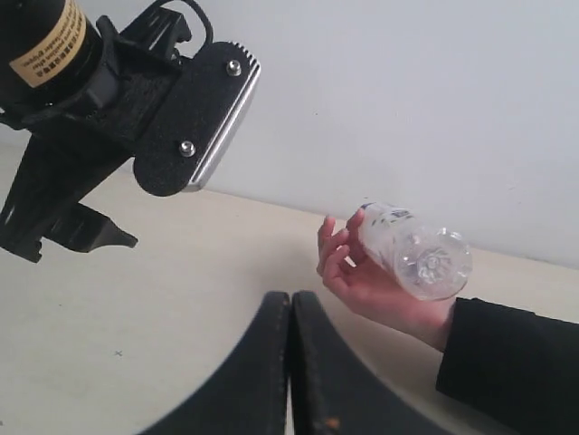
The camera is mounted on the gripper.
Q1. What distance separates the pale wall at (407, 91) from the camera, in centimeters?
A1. In this image, the depth of the pale wall at (407, 91) is roughly 63.3cm.

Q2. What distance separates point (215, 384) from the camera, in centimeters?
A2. In this image, the depth of point (215, 384) is roughly 7.4cm.

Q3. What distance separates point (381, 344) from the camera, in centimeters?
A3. In this image, the depth of point (381, 344) is roughly 48.2cm.

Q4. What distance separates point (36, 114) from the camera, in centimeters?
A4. In this image, the depth of point (36, 114) is roughly 18.6cm.

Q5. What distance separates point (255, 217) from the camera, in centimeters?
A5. In this image, the depth of point (255, 217) is roughly 73.1cm.

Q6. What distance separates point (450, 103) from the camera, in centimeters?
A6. In this image, the depth of point (450, 103) is roughly 62.2cm.

